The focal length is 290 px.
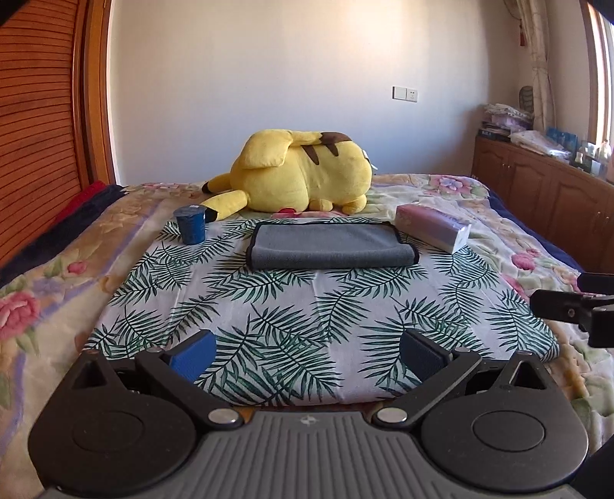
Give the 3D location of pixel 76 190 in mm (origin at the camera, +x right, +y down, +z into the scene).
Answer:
(-719, -235, 643)

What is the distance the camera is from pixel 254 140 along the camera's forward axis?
0.654 m

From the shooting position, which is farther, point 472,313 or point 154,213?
point 154,213

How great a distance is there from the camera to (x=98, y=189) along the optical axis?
703 millimetres

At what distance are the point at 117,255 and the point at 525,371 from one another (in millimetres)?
633

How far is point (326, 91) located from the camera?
1.448m

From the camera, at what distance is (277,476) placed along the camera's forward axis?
1.66 inches

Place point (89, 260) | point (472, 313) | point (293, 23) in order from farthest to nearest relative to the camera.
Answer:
1. point (293, 23)
2. point (89, 260)
3. point (472, 313)

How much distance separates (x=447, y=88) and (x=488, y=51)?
1.721 ft

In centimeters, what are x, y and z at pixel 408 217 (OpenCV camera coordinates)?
(21.0, -10.2, 57.5)

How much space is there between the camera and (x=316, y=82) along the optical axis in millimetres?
1417

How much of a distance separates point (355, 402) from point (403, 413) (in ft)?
0.704

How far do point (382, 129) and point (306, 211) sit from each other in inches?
46.39

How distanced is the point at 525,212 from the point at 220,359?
1.658 meters

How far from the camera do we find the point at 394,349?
30.8 cm

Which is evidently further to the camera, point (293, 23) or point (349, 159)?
point (293, 23)

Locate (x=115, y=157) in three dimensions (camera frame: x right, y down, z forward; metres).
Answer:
(-1.278, -0.714, 1.464)

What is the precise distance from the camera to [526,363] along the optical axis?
0.240 feet

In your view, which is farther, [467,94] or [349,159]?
[467,94]

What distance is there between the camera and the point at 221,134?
1.527m

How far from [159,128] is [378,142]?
54.03 inches

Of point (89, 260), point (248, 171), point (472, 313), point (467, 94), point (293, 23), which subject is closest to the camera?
point (472, 313)

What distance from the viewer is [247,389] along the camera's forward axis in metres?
0.256
